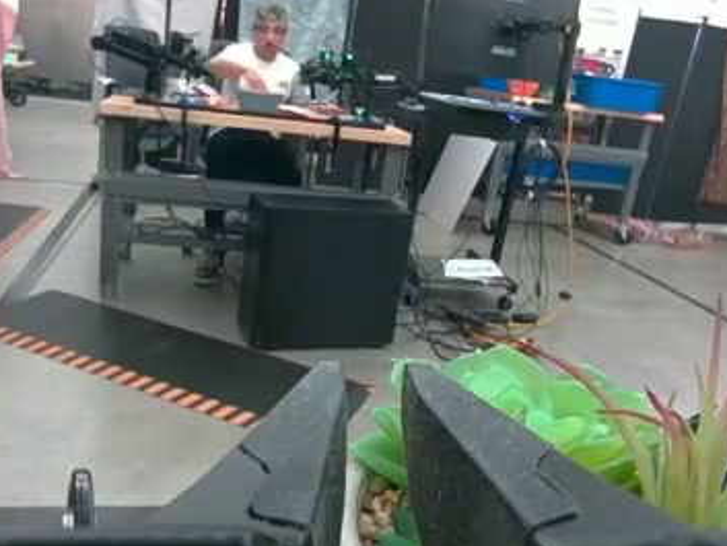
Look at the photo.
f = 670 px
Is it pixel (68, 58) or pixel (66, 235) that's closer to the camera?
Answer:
Pixel (66, 235).
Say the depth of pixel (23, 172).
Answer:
About 4.51 m.
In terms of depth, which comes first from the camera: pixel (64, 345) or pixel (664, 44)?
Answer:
Pixel (64, 345).
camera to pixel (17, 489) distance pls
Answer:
About 1.58 m.
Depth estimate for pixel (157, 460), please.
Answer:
About 1.78 m.
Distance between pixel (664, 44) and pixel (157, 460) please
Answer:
About 4.35 m.
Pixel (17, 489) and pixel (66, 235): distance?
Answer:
About 2.13 m.
